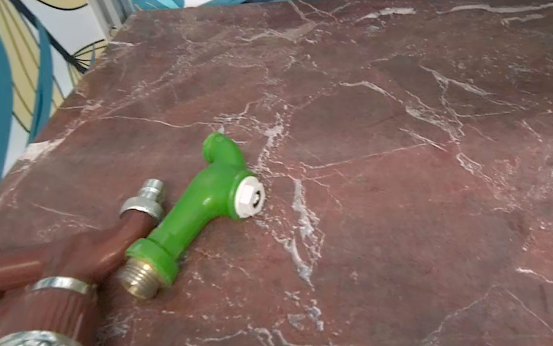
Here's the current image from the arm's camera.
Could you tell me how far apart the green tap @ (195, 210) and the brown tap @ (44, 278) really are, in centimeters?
7.7

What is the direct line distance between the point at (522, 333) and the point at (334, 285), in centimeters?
8.6

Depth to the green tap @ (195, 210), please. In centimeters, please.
22.7

